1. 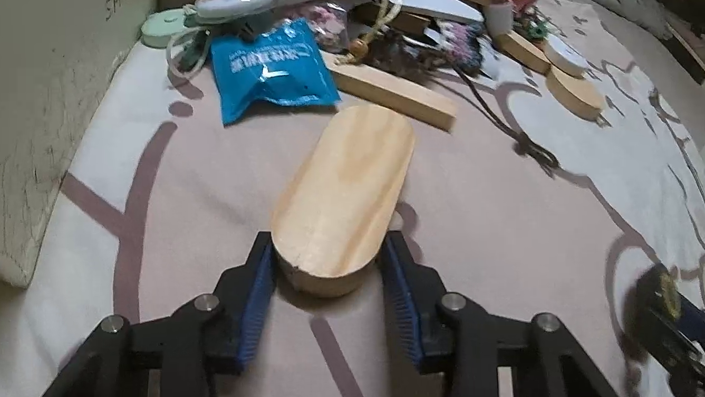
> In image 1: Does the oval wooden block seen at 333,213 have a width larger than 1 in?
Yes
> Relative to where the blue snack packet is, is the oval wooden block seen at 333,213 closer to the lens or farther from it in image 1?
Closer
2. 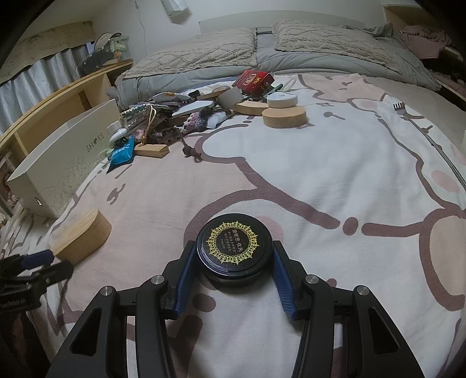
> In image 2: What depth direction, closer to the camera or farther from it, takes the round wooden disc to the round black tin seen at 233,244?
Closer
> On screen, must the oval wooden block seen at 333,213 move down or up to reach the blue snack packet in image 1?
Up
